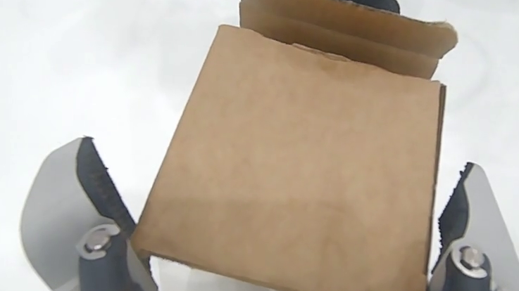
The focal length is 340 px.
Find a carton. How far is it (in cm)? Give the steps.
Position in the image: (296, 166)
Edges: (273, 289), (349, 2)
Apparent size = sqrt((349 - 273)**2 + (289 - 2)**2) = 297 px
Actual size ~ 9.1 cm
Depth = focal length * actual size / apparent size = 340 * 9.1 / 297 = 10.4 cm
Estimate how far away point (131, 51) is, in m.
0.209
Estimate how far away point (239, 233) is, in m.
0.097
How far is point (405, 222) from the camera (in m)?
0.103
